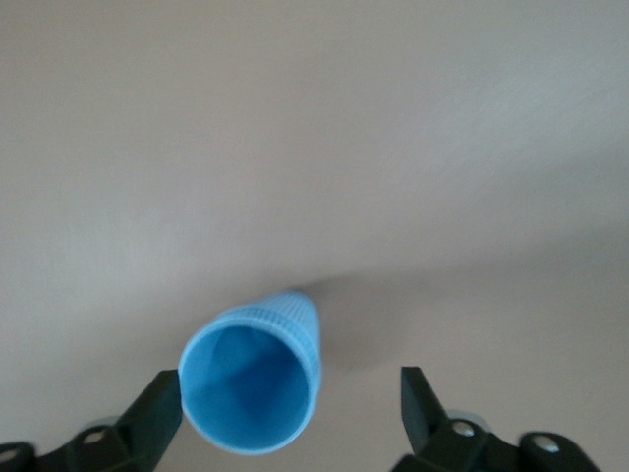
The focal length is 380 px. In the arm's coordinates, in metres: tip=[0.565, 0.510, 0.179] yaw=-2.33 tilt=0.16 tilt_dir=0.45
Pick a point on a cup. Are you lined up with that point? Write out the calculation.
Cup: pixel (246, 400)
Spot straight below the gripper: (333, 291)
Offset right in the picture ≈ -0.047 m
Offset up in the picture ≈ -0.049 m
Picture right, in the arm's axes = (cos(yaw), sin(yaw)) = (cos(-2.33), sin(-2.33)) = (-0.688, -0.725)
Picture up, in the arm's axes = (-sin(yaw), cos(yaw)) = (0.725, -0.688)
Move = offset right * picture right + offset up * picture up = -0.047 * (-0.688, -0.725) + (-0.049) * (0.725, -0.688) = (-0.003, 0.068) m
Target = tip + move = (0.565, 0.510) + (-0.003, 0.068) = (0.562, 0.578) m
Length of the move = sqrt((-0.003)^2 + 0.068^2) = 0.068 m
Lined up (within 0.02 m)? 0.068 >= 0.02, so no
